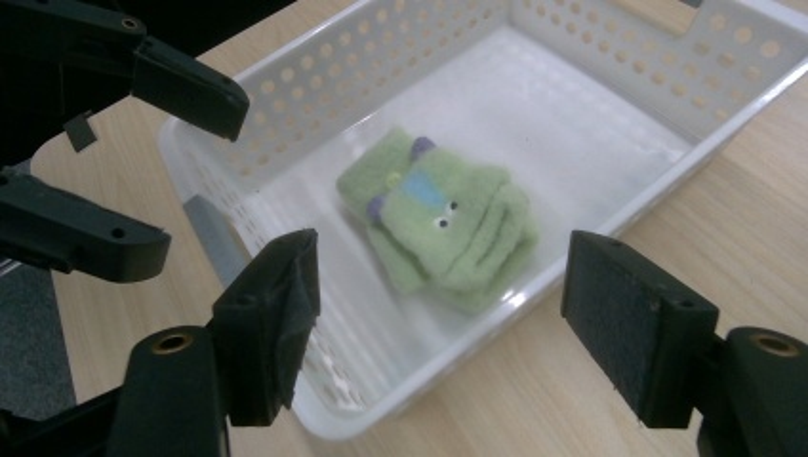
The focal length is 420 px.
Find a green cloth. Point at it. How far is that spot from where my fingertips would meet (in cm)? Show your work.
Where the fingertips would meet: pixel (436, 252), depth: about 11.2 cm
Green cloth: pixel (441, 208), depth: about 23.4 cm
Ahead = object depth - fingertip depth = 23.4 - 11.2 = 12.2 cm
Right of the fingertips: about 1.2 cm
Down from the fingertips: about -1.8 cm
Straight-line distance = sqrt(ahead^2 + right^2 + down^2) = sqrt(12.2^2 + 1.2^2 + (-1.8)^2) = 12.4 cm
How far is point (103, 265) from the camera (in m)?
0.112
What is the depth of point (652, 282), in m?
0.072
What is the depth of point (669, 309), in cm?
6.6
